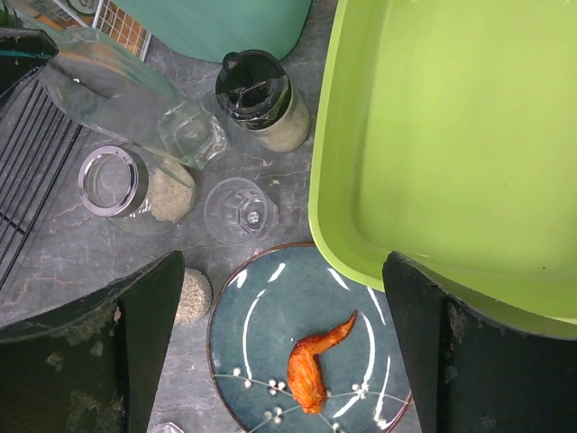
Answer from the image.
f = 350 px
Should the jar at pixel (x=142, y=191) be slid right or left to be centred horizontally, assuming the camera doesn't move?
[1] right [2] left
1
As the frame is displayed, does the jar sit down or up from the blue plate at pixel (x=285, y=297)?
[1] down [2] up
2
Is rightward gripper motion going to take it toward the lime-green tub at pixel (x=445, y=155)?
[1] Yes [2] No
1
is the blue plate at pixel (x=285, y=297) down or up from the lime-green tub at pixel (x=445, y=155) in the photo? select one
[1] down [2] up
1
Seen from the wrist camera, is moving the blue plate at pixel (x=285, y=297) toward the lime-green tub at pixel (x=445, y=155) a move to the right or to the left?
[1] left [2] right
2
